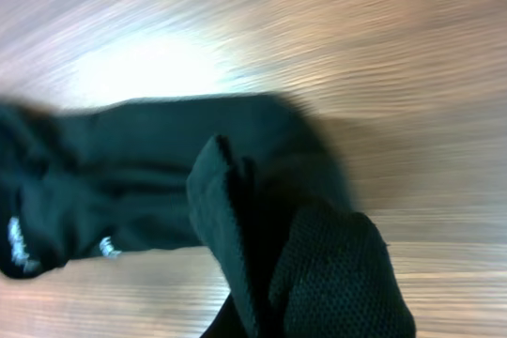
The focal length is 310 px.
1. Still short of the garment at (125, 178) after the jaws advance 300 millimetres straight ahead?
No
2. What lateral offset do the fingertips have to make up to be aligned with the garment at (125, 178)? Write numbers in words.
One hundred forty-eight millimetres to the left
